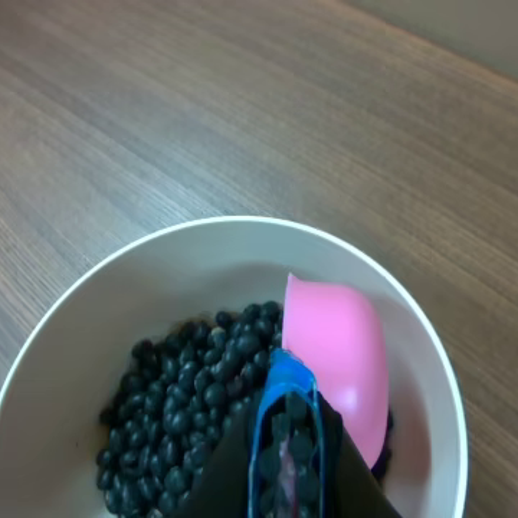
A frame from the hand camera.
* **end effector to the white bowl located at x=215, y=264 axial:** 124 millimeters
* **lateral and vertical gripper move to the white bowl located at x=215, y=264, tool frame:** Left by 35 millimeters and down by 21 millimeters
